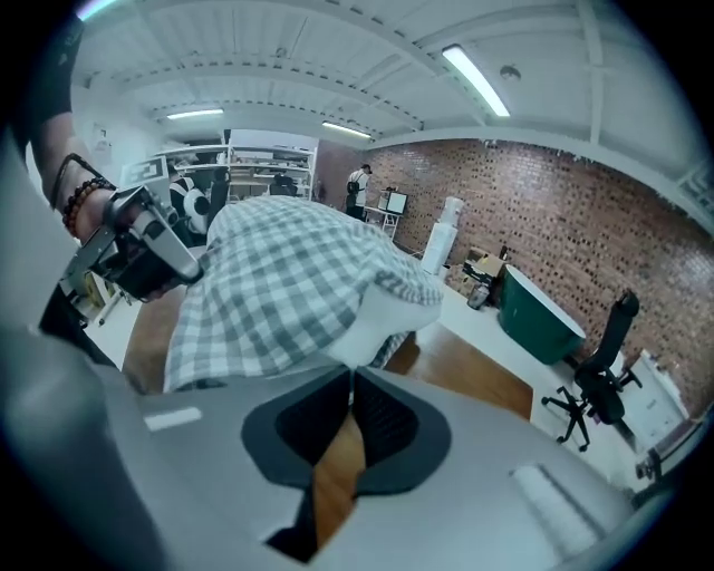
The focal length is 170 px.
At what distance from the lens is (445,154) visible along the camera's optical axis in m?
2.547

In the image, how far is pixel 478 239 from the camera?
234.4cm

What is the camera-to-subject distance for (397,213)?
346.5 centimetres

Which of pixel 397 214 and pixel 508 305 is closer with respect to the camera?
pixel 508 305

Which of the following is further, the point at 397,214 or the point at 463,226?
the point at 397,214

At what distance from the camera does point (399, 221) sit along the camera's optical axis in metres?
3.729

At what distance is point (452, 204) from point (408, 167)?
1.753 meters

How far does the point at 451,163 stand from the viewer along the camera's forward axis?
2494 millimetres

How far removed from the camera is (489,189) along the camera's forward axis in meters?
2.048

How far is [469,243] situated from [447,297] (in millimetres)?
1101

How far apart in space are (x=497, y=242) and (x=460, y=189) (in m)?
1.142

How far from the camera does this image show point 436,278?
264.0 cm

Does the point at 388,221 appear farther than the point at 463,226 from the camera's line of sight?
Yes

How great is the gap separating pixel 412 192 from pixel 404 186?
293 millimetres

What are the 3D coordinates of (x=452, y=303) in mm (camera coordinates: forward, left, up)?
(2022, -1249, -267)

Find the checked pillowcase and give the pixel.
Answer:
[279,291]

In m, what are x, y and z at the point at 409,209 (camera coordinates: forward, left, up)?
(3.452, -1.179, 1.637)

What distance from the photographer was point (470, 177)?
2.270 meters
